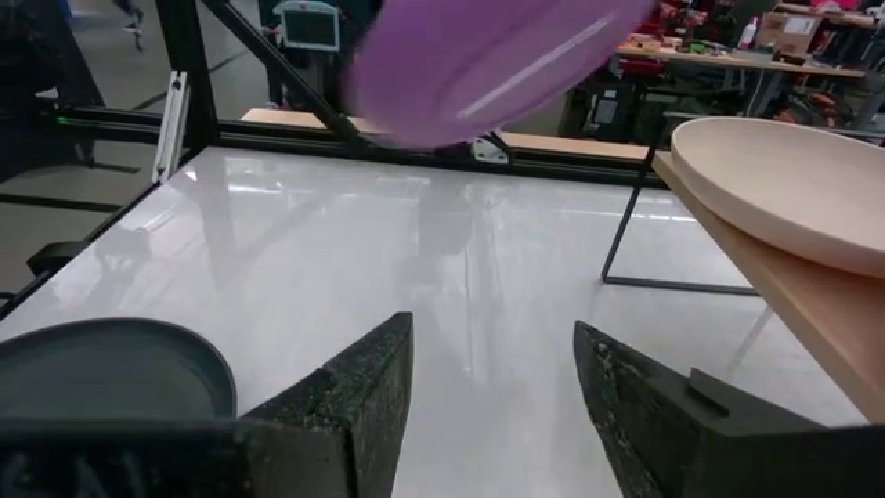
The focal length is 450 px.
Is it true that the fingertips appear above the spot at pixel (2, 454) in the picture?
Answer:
yes
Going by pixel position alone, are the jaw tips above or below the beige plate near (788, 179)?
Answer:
below
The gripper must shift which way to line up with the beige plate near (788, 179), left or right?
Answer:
right
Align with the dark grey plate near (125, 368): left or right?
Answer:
left
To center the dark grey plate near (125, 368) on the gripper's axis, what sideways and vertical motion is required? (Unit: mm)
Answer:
left: 228, then down: 125
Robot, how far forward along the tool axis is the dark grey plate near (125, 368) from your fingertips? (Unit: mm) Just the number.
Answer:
157
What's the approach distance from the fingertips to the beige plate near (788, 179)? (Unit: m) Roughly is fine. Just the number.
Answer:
0.25
